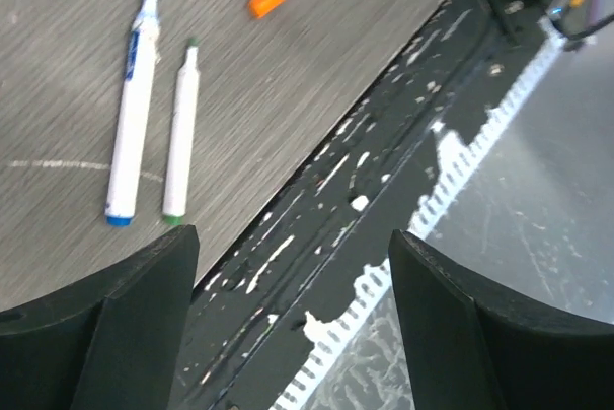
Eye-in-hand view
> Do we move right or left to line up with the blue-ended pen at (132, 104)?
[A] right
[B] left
B
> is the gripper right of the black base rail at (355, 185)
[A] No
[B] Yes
A
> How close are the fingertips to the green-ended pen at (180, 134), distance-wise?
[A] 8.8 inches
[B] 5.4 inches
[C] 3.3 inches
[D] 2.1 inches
B
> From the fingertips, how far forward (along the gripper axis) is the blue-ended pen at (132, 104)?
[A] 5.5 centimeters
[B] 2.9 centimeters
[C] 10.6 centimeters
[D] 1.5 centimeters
C
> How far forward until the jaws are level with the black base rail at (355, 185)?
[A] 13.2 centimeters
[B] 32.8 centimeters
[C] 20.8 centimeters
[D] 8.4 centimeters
A
